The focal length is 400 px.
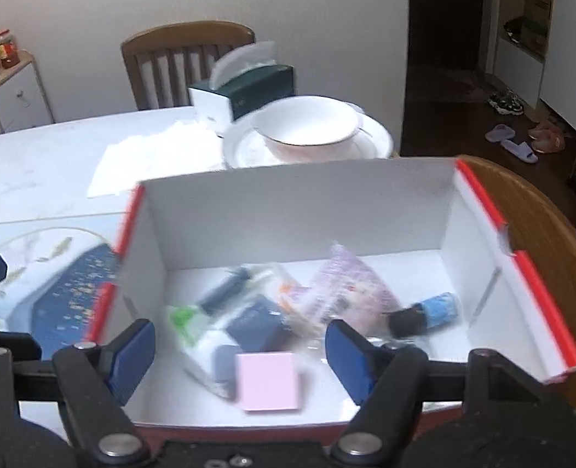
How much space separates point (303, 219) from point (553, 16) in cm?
239.9

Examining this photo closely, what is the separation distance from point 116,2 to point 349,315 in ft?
4.128

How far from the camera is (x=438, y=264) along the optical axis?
38.6 cm

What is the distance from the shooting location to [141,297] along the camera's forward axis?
0.297m

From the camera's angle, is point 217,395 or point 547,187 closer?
point 217,395

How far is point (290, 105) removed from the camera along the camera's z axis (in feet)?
1.529

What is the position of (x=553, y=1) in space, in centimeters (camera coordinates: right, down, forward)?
(157.0, -130.0, 168.5)

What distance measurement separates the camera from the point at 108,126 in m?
0.656

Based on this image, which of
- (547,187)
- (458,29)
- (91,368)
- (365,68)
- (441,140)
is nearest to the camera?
(91,368)

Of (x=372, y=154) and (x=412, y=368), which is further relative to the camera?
(x=372, y=154)

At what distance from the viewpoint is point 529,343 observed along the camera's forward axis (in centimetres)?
22.6

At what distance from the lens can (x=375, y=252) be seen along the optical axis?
39.5 centimetres

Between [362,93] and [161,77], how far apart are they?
684 mm

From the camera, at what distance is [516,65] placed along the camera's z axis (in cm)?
230.4

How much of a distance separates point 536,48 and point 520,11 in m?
0.326

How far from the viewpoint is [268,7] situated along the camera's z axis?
1131 millimetres

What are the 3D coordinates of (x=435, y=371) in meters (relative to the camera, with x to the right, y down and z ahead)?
(0.035, 0.032, 0.088)

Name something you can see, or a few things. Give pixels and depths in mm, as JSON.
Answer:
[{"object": "slatted wooden chair", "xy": [185, 61], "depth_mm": 1224}, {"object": "white bowl", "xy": [305, 129], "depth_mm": 465}, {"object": "box", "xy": [519, 274], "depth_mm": 242}, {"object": "small blue-and-black bottle", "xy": [426, 315], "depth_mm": 315}, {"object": "crinkled purple packet", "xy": [346, 285], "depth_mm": 299}]
